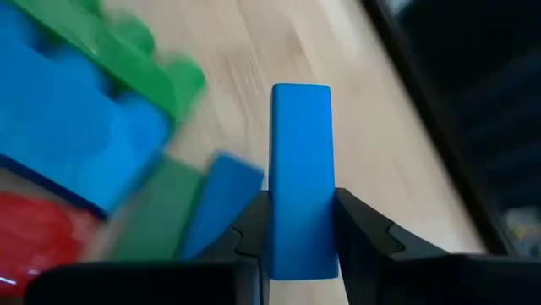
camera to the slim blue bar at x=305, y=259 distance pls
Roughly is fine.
9 cm.

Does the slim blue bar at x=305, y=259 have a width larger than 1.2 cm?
Yes.

